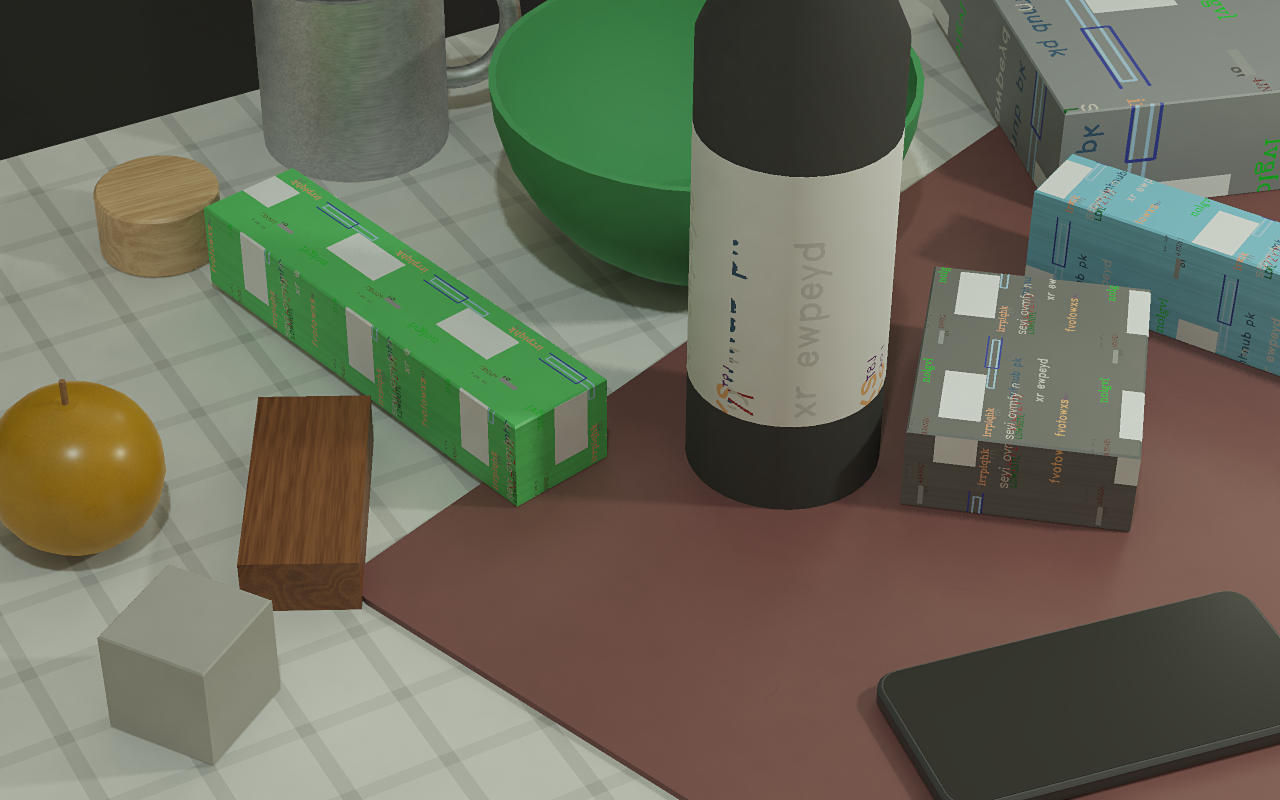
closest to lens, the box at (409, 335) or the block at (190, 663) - The block
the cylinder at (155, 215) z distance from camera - 114.6 cm
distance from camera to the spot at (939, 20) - 133.1 cm
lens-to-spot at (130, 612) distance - 92.9 cm
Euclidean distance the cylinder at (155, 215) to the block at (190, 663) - 29.3 cm
